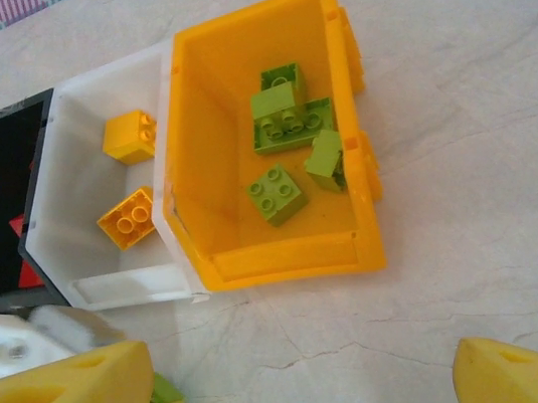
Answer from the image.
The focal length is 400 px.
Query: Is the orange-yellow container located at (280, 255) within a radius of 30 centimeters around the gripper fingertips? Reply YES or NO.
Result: YES.
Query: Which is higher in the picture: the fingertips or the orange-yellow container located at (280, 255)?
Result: The orange-yellow container located at (280, 255).
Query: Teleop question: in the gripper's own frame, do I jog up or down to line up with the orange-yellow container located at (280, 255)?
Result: Down.
